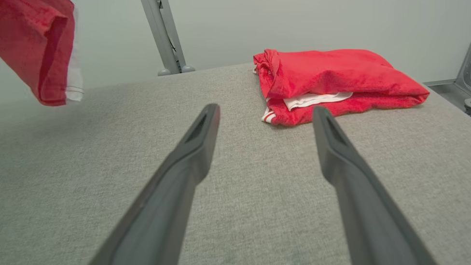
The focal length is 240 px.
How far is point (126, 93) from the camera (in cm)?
36.6
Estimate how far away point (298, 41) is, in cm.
71.3
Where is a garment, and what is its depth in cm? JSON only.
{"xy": [339, 71], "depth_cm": 28.0}
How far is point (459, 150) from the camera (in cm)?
23.6
